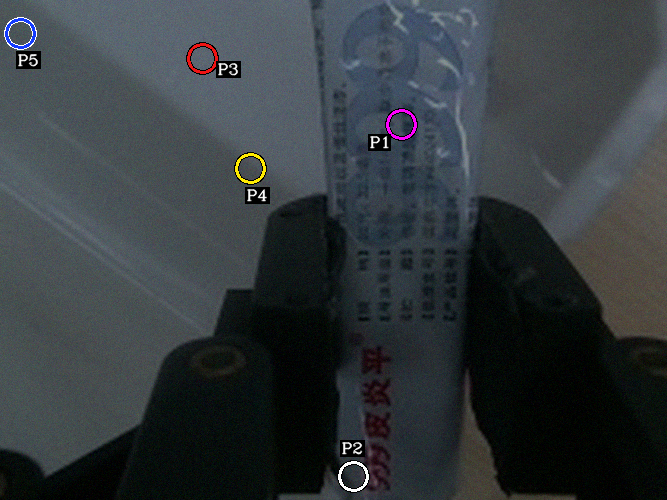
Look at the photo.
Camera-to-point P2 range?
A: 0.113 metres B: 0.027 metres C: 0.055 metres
A
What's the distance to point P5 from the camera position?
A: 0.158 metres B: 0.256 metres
B
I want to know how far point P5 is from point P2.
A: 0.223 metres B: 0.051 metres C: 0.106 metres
A
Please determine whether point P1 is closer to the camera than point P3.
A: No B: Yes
B
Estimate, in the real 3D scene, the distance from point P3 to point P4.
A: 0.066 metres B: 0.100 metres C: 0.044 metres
C
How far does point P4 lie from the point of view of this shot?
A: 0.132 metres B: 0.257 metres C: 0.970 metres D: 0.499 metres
B
